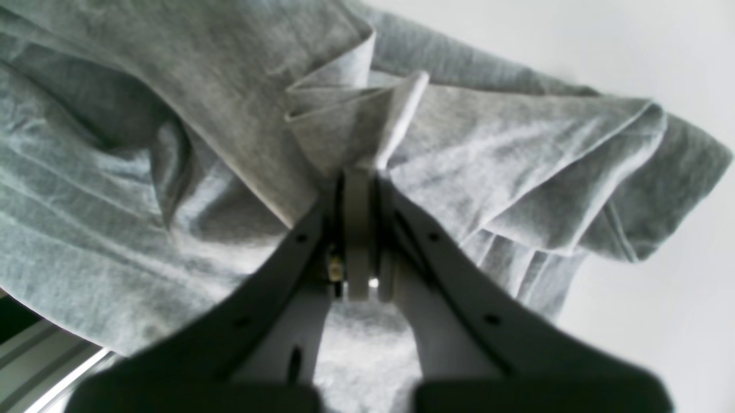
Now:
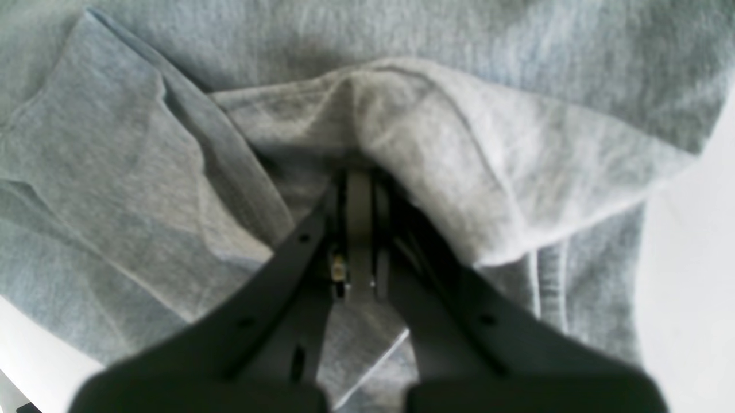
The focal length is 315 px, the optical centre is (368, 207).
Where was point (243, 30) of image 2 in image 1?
out of view
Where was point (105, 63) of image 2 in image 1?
out of view
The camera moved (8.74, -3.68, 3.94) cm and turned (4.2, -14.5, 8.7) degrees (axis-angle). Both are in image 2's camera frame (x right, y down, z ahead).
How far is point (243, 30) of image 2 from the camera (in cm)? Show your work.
Match in image 1: out of view, so can't triangulate
Depth: about 11.6 cm
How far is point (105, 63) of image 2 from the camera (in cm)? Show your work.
Match in image 1: out of view, so can't triangulate
Depth: about 12.6 cm
